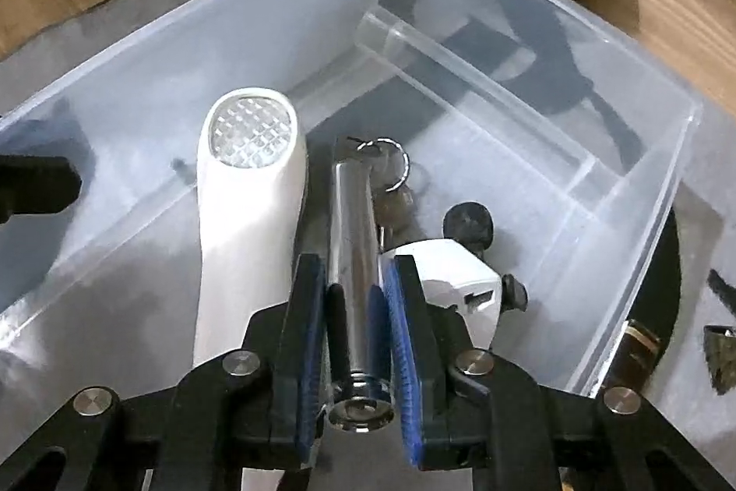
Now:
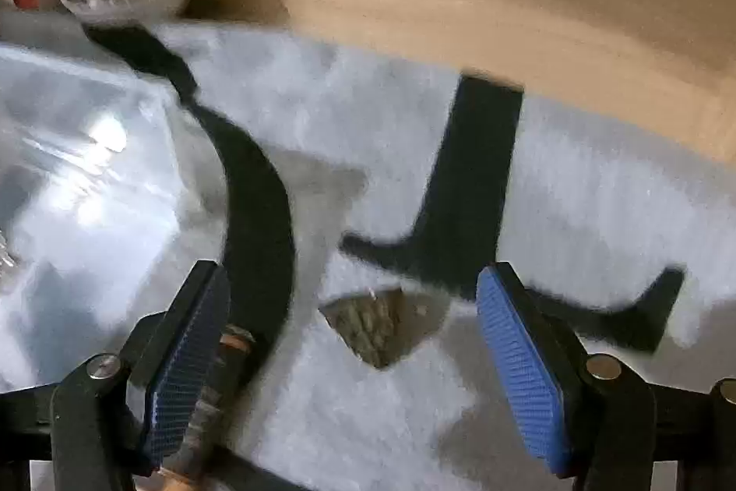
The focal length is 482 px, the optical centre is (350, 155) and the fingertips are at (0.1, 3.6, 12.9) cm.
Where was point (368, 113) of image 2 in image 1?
[725, 168]
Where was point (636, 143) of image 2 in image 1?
out of view
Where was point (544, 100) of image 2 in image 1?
out of view
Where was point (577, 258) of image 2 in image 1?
out of view
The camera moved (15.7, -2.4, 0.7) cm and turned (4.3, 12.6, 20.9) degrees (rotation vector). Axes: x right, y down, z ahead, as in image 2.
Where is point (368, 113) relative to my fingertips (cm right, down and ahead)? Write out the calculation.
In image 1: (725, 168)
Lens distortion: too large to triangulate
Estimated depth: about 27.5 cm
Right of the camera = (x - centre x) * depth / focal length = (368 - 350) * 27.5 / 482 = 1.0 cm
Down from the camera = (y - centre y) * depth / focal length = (113 - 155) * 27.5 / 482 = -2.4 cm
From the fingertips = (right, down, depth) - fingertips = (1.0, -2.4, 27.5) - (0.1, 3.6, 12.9) = (0.9, -6.0, 14.6) cm
Would closing now pinch that exact spot? no
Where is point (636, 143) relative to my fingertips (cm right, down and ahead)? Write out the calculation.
In image 1: out of view, so can't triangulate
Estimated depth: about 25.2 cm
Right of the camera: about 17.1 cm
Down from the camera: about -0.8 cm
From the fingertips = (right, down, depth) - fingertips = (17.1, -0.8, 25.2) - (0.1, 3.6, 12.9) = (17.0, -4.4, 12.3) cm
Would closing now pinch that exact spot? no
